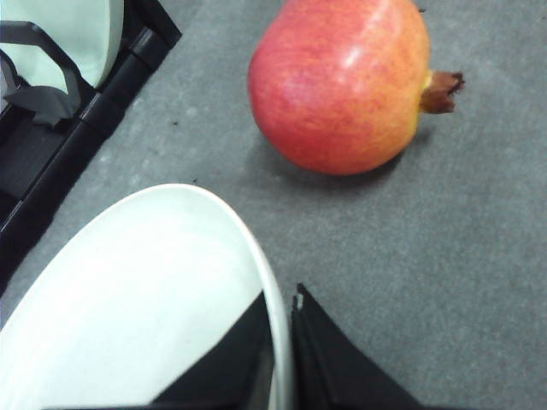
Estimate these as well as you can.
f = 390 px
[request] If I'm looking through this camera, how far away is the plate seen at (146, 299)? Use inches. No need to be exact.
[reply] 8 inches
[request] Estimate the distance that separates pixel (174, 161) and pixel (448, 146). Use inches. No need to be exact.
[reply] 6 inches
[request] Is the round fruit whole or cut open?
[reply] The fruit is whole.
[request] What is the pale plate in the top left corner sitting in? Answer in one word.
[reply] Rack
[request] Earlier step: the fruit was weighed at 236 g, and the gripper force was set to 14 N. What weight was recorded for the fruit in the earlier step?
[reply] The fruit was recorded at 236 g.
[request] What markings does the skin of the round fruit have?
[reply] Its red skin has yellowish-orange patches and fine speckles.
[request] How far does the camera sit from pixel (174, 161)? Use inches. No need to be exact.
[reply] 10 inches
[request] I'm wondering how far pixel (526, 56) is from the plate seen at (146, 299). Use inches. No need to be exact.
[reply] 9 inches
